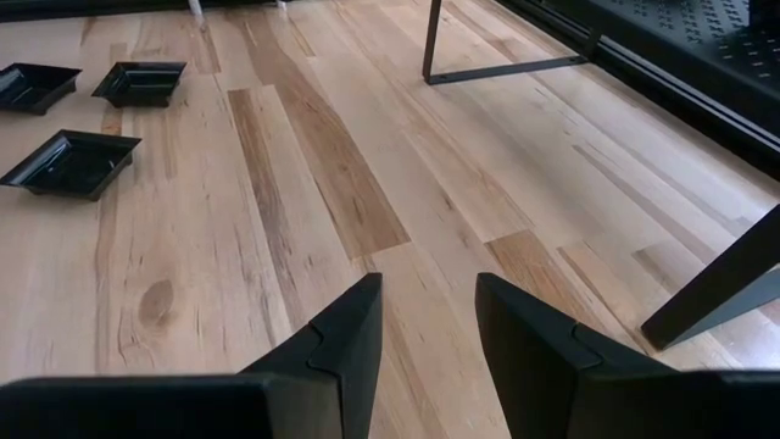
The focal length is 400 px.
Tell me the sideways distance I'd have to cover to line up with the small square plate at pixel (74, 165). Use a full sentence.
The TCP must translate sideways to align with the small square plate at pixel (74, 165), by 9.7 inches left.
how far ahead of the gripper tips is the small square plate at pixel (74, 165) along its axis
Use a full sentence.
Moving straight along its axis, the tool tip reaches the level of the small square plate at pixel (74, 165) after 7.2 inches.
